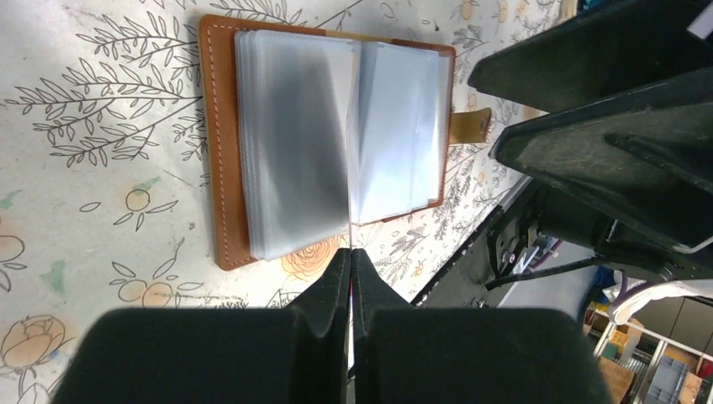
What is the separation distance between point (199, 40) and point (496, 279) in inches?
13.01

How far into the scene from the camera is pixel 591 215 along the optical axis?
0.339 meters

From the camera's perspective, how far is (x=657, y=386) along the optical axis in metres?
3.022

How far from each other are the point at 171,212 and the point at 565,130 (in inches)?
5.81

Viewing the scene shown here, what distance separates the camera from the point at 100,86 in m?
0.117

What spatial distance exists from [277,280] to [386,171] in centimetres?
8.4

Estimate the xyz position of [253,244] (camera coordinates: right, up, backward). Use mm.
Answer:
(-47, -17, -161)

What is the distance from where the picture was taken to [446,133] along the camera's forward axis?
237 mm

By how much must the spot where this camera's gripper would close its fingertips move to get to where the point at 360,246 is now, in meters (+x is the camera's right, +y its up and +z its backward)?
(0.003, -0.006, -0.075)

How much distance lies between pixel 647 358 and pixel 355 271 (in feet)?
13.867

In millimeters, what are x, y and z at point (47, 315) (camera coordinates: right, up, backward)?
(-108, -38, -124)

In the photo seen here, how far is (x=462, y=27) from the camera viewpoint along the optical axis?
0.234 metres

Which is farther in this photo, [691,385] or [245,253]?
[691,385]

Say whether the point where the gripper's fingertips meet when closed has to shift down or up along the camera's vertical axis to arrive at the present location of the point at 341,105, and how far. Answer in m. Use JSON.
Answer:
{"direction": "up", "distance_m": 0.066}

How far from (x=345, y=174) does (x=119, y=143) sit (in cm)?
9.6

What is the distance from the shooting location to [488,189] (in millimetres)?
319

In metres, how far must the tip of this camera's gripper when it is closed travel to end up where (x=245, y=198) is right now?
0.052

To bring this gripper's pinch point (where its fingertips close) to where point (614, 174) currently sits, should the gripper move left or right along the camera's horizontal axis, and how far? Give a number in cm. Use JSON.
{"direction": "right", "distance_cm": 9.5}

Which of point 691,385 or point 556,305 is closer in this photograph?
point 556,305

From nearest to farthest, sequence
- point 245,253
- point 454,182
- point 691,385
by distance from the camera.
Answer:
1. point 245,253
2. point 454,182
3. point 691,385

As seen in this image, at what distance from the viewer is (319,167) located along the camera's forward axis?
171 mm

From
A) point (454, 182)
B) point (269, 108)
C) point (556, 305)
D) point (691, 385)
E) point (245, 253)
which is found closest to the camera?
point (269, 108)

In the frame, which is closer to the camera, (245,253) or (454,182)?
(245,253)

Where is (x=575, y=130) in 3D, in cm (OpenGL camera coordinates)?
(7.2, 2.5, -11.9)

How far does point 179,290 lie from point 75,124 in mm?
75

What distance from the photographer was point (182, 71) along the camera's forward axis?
13.2 cm

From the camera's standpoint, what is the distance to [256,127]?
14.3cm
